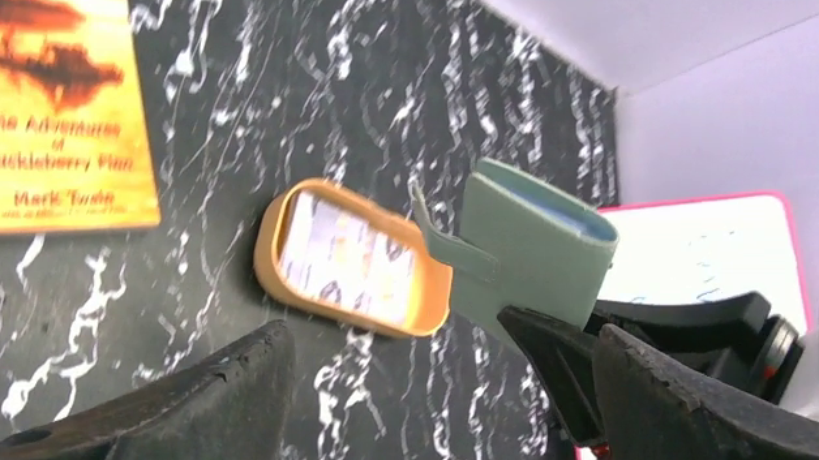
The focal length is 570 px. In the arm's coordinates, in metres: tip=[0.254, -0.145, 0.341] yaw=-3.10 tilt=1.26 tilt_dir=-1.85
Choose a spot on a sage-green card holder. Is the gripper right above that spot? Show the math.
Sage-green card holder: at (528, 252)
Going straight down, the gripper lands at: (101, 380)
Offset right in the picture ≈ 0.101 m
Offset up in the picture ≈ 0.054 m
Picture right, in the arm's axes = (cos(yaw), sin(yaw)) = (cos(-3.10), sin(-3.10)) = (-0.999, -0.042)
Picture up, in the arm's axes = (-sin(yaw), cos(yaw)) = (0.042, -0.999)
Move = offset right * picture right + offset up * picture up = 0.101 * (-0.999, -0.042) + 0.054 * (0.042, -0.999) = (-0.099, -0.058) m
Target = tip + move = (0.254, -0.145) + (-0.099, -0.058) = (0.155, -0.203) m
Distance to move = sqrt((-0.099)^2 + (-0.058)^2) = 0.115 m
Lined up (within 0.02 m)? 0.115 >= 0.02, so no
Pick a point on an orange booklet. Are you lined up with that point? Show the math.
Orange booklet: at (33, 28)
Going straight down, the gripper lands at: (101, 380)
Offset right in the picture ≈ -0.077 m
Offset up in the picture ≈ 0.220 m
Picture right, in the arm's axes = (cos(yaw), sin(yaw)) = (cos(-3.10), sin(-3.10)) = (-0.999, -0.042)
Picture up, in the arm's axes = (-sin(yaw), cos(yaw)) = (0.042, -0.999)
Move = offset right * picture right + offset up * picture up = -0.077 * (-0.999, -0.042) + 0.220 * (0.042, -0.999) = (0.086, -0.217) m
Target = tip + move = (0.254, -0.145) + (0.086, -0.217) = (0.340, -0.362) m
Distance to move = sqrt(0.086^2 + (-0.217)^2) = 0.233 m
Lined up (within 0.02 m)? 0.233 >= 0.02, so no
